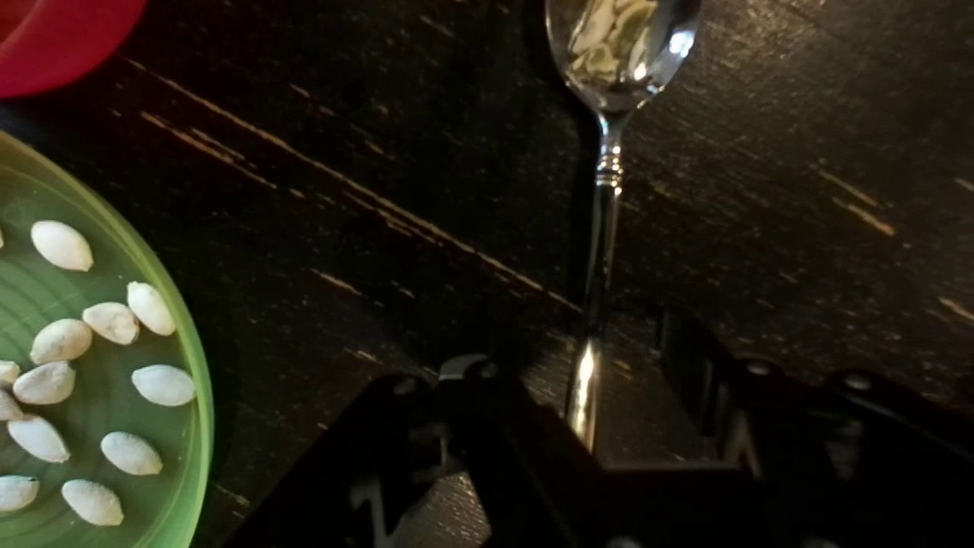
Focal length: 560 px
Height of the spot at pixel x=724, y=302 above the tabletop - 0.000 meters
